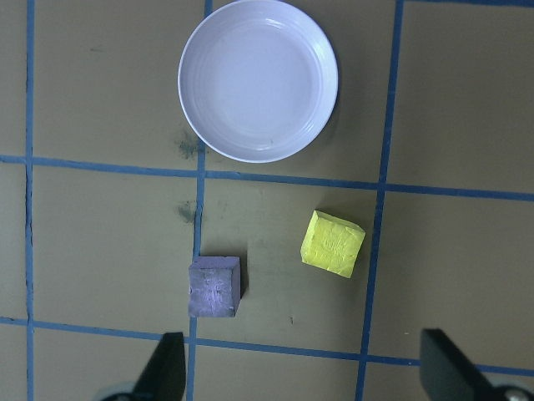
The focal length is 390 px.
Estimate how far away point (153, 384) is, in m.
0.111
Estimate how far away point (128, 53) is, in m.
0.511
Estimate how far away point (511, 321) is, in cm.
51.5
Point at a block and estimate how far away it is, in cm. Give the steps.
Location: (214, 275)
Opposite edges: (214, 256), (214, 317)
Apparent size = 317 - 256 = 61 px
Actual size: about 7.8 cm
Distance from the camera = focal length * actual size / apparent size = 390 * 7.8 / 61 = 49.9 cm
